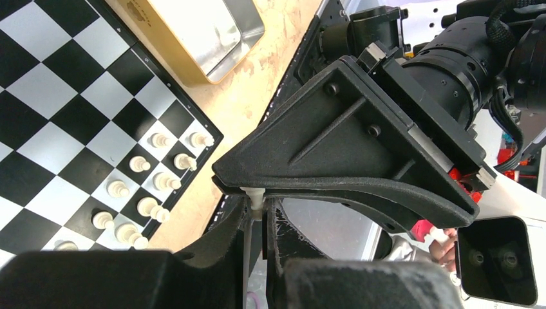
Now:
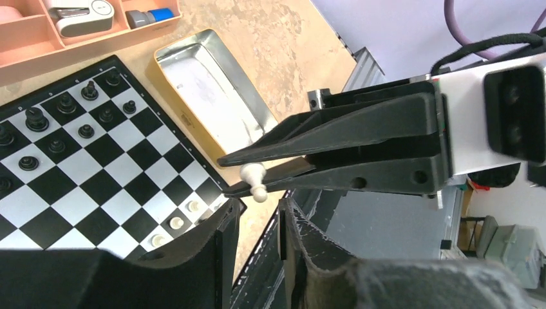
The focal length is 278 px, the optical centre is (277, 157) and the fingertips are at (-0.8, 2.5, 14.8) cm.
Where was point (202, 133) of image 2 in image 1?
[165, 38]
